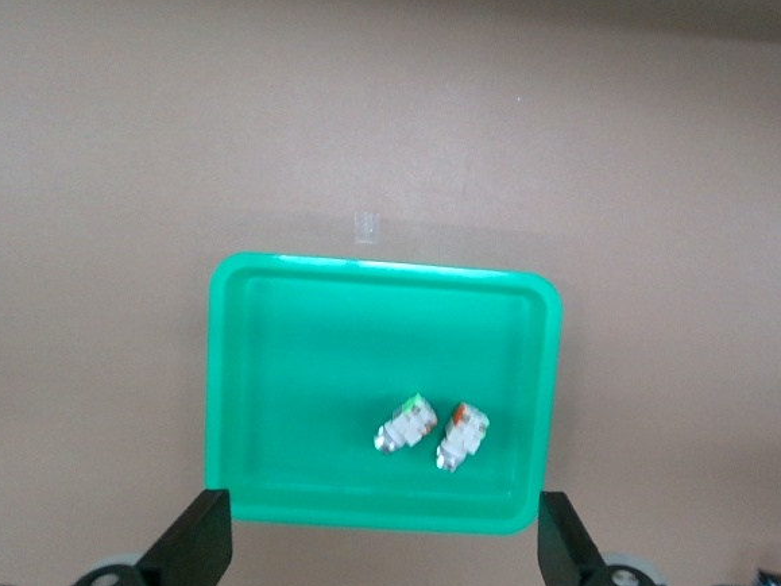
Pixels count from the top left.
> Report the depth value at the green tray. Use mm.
531
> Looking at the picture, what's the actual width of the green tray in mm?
338
